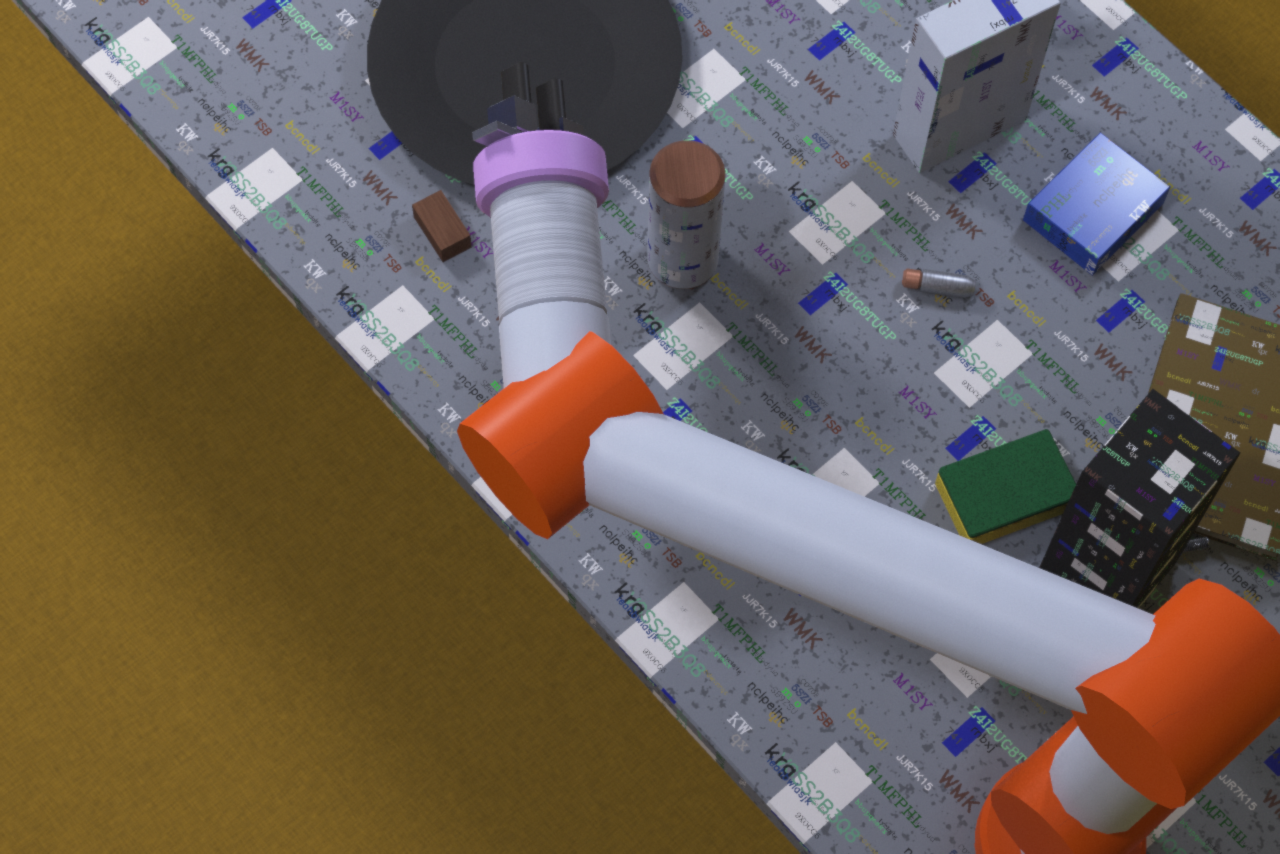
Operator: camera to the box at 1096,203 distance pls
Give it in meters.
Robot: 1.85 metres.
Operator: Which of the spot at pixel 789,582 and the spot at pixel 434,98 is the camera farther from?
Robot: The spot at pixel 434,98.
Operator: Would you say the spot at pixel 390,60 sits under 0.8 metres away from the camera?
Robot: No.
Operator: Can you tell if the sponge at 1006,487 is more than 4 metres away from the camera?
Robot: No.
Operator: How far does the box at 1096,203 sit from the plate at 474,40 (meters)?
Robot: 0.49 metres.
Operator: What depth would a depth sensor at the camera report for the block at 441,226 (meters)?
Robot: 1.84 metres.
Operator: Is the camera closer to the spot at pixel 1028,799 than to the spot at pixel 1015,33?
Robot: Yes.
